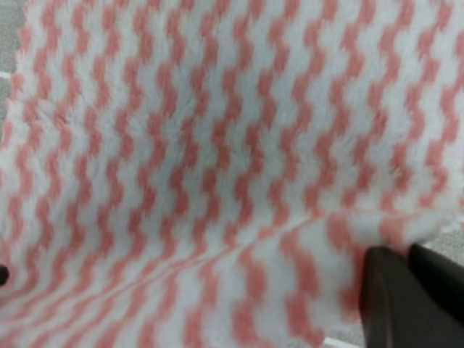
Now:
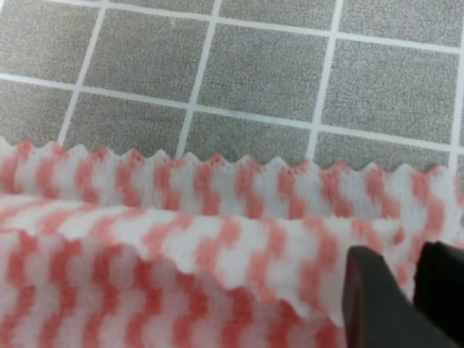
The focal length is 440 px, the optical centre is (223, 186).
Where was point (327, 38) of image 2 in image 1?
out of view
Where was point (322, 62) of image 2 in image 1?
out of view
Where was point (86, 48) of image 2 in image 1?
out of view
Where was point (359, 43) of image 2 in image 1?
out of view
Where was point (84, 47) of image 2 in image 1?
out of view
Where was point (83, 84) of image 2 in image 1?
out of view
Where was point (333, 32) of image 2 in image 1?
out of view
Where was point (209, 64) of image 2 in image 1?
out of view
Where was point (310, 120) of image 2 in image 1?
out of view
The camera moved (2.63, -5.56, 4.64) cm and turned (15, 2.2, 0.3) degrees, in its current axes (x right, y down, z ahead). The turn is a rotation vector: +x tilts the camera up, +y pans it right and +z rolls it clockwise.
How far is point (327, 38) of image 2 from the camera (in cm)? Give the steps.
Match in image 1: out of view, so can't triangulate
Depth by eye ≈ 17.5 cm
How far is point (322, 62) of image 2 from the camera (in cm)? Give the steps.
Match in image 1: out of view, so can't triangulate
Depth by eye ≈ 17.2 cm
